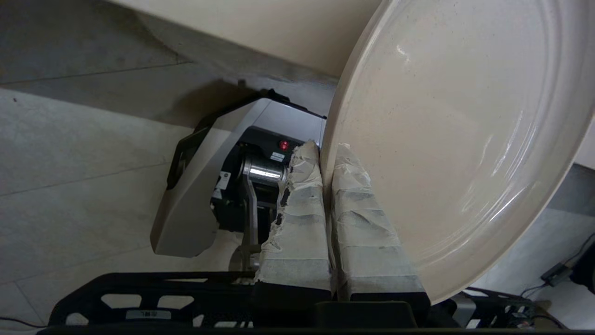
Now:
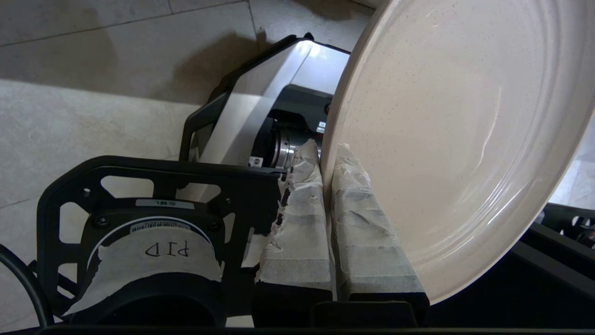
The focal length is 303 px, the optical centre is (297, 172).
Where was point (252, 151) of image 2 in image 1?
[223, 168]
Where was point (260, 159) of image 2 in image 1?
[228, 173]
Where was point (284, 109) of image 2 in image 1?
[248, 142]
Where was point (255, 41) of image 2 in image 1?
[237, 86]
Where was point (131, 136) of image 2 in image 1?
[137, 146]
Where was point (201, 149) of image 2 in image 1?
[187, 161]
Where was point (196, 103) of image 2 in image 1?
[189, 126]
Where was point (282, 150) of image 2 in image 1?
[246, 168]
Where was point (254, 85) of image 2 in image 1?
[227, 124]
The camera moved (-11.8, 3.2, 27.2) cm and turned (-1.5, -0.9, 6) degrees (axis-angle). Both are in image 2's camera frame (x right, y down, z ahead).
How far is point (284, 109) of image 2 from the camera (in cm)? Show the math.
In image 1: (248, 142)
Lens distortion: small
Without the rotation = (248, 142) rotated by (1.5, 0.9, -6) degrees = (249, 139)
Parallax in x = 249 - 284 = -35 px
Pixels from centre = 249 - 297 = -48 px
Depth = (focal length × move right - pixels from centre × move ahead) / parallax = (303 × (-11.8) - (-48) × 27.2) / (-35) = (-3575.4 - (-1305.6)) / (-35) = -2269.8 / (-35) = 64.9 cm
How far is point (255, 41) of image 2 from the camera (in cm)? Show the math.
In image 1: (237, 86)
Lens distortion: small
Without the rotation = (237, 86) rotated by (1.5, 0.9, -6) degrees = (232, 84)
Parallax in y = 84 - 41 = 43 px
Pixels from centre = 84 - 172 = -88 px
Depth = (focal length × move down - pixels from centre × move ahead) / parallax = (303 × 3.2 - (-88) × 27.2) / 43 = (969.6 - (-2393.6)) / 43 = 3363.2 / 43 = 78.2 cm
